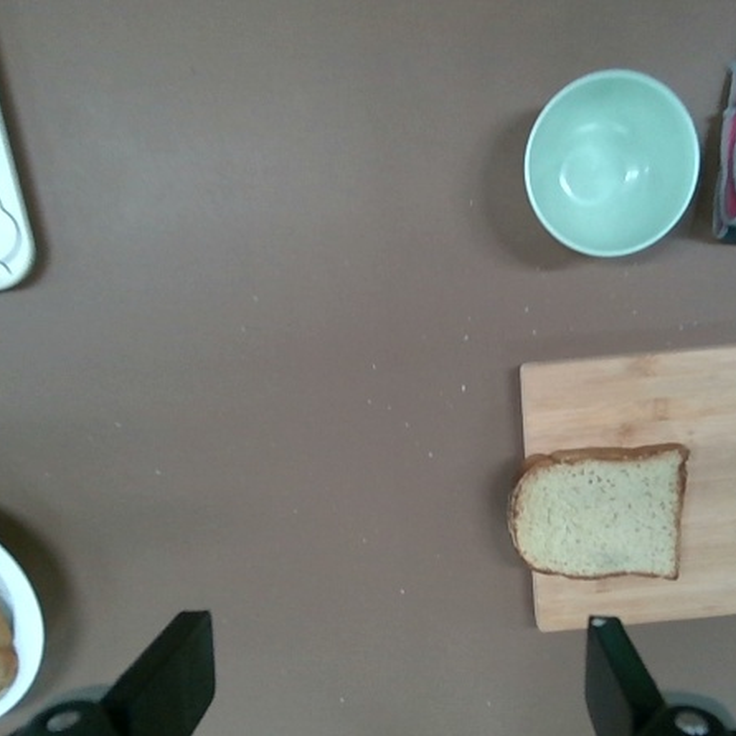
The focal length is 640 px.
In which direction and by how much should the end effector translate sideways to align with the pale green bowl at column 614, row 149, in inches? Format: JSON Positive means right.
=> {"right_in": 5.4}
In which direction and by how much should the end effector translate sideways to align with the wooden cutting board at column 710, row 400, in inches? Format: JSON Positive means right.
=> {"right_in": 8.9}
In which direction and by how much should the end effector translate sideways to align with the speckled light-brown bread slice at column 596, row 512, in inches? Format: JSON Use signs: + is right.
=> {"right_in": 5.3}
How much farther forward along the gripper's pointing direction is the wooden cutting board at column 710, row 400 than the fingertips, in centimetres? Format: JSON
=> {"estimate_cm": 35.5}
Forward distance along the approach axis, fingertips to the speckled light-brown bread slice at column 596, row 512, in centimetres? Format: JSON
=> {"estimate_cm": 34.7}
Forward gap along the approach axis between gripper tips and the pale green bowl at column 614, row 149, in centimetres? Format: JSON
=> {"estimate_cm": 32.9}
